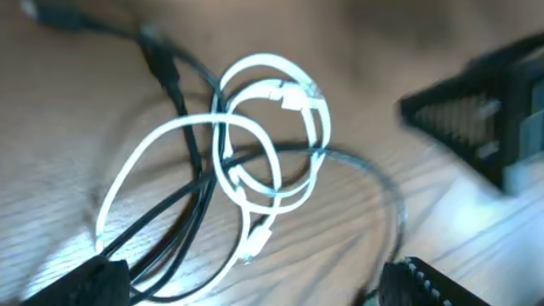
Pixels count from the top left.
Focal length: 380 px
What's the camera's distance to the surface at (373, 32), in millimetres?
290 mm from the camera.

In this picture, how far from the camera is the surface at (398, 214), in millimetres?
About 311 mm from the camera.

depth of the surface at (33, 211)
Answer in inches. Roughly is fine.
The depth is 7 in.

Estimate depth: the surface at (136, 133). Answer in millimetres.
Maybe 201 mm.

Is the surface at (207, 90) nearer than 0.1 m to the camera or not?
no

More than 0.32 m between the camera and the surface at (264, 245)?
no

